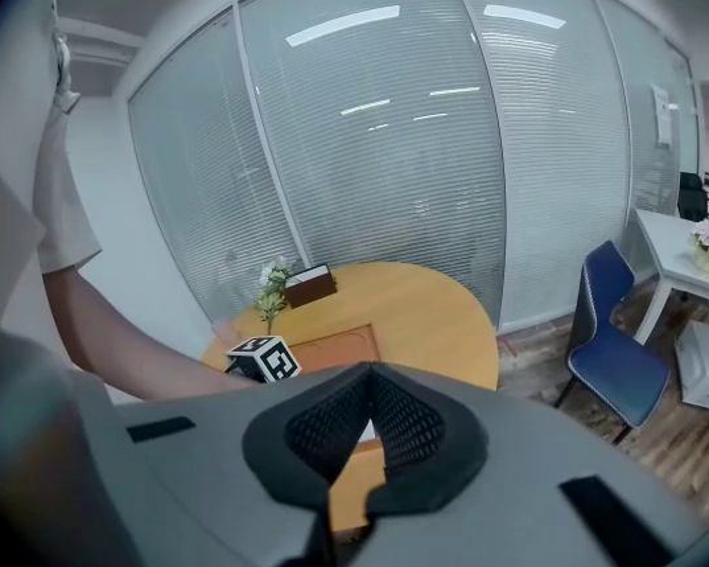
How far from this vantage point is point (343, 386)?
88 mm

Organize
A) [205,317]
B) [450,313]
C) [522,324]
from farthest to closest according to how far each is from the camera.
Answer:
1. [205,317]
2. [522,324]
3. [450,313]

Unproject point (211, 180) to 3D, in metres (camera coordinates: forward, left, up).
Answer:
(0.962, 0.847, 0.581)

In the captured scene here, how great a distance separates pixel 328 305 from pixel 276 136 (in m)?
0.848

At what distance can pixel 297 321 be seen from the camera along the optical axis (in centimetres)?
74.5

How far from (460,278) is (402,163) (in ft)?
2.317

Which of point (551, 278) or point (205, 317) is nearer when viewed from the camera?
point (551, 278)

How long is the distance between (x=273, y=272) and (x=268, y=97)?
861 millimetres

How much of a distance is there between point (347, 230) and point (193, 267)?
47.75 inches

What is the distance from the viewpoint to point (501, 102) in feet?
1.842

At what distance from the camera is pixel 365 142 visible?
30.82 inches

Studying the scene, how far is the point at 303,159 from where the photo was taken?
857 mm

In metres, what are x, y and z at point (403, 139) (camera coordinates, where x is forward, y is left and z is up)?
(0.752, -0.210, 0.648)

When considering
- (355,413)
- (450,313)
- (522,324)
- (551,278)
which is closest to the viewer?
(355,413)

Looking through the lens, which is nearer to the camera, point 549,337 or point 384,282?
point 384,282

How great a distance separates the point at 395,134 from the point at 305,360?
0.944 metres

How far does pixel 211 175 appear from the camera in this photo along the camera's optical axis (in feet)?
3.105

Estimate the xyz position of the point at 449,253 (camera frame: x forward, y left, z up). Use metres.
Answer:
(0.992, -0.510, 0.161)

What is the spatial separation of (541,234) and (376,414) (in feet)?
4.375

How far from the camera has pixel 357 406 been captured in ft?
0.316

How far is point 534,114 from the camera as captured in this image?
54.4cm

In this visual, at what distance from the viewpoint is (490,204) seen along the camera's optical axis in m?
0.826

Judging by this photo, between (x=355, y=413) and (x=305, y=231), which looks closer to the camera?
(x=355, y=413)
